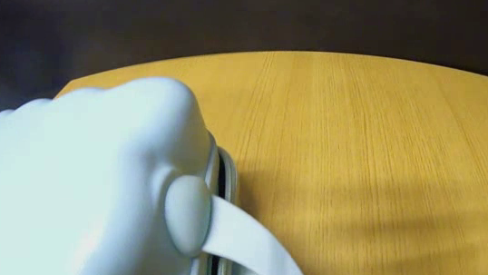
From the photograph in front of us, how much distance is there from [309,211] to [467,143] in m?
0.218

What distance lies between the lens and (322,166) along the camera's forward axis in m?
0.270

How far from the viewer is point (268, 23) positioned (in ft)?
1.306

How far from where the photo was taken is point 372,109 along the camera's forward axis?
0.328m

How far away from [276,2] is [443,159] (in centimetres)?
31.3

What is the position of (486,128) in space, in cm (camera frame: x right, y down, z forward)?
(30.8, -3.8, 28.7)

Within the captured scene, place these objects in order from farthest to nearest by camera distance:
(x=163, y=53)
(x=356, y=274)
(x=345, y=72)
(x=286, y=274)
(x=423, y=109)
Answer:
1. (x=163, y=53)
2. (x=345, y=72)
3. (x=423, y=109)
4. (x=356, y=274)
5. (x=286, y=274)

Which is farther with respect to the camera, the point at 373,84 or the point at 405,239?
the point at 373,84

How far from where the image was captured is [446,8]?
0.982 ft

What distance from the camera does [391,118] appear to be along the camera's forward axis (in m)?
0.312

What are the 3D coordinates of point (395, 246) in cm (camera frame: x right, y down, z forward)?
(12.1, 9.7, 19.4)

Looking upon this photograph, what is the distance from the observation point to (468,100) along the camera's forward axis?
0.333 metres

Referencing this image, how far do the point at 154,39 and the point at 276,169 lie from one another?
33.7 cm

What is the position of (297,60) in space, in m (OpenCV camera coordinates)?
(0.072, -0.136, 0.427)

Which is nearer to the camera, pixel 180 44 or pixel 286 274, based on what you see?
pixel 286 274

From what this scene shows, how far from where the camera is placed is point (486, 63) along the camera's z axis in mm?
340

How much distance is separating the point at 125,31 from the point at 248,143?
0.328 m

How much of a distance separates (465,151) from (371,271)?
0.667 ft

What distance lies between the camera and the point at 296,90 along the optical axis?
14.72 inches

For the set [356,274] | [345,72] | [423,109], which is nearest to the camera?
[356,274]

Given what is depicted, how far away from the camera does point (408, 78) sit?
376mm

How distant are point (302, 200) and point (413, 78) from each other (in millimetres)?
288

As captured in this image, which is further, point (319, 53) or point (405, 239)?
point (319, 53)
